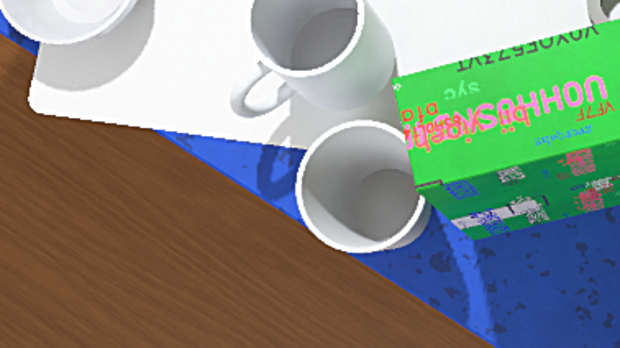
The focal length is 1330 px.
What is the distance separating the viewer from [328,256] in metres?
1.80

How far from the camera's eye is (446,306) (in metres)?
0.85

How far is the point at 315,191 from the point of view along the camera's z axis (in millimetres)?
812

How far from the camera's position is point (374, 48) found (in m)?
0.82

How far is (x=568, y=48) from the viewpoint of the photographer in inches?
25.10

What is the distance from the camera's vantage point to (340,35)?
88.9cm

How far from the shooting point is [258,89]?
902 mm

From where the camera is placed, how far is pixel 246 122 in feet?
2.95

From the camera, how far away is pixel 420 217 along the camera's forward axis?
31.03 inches
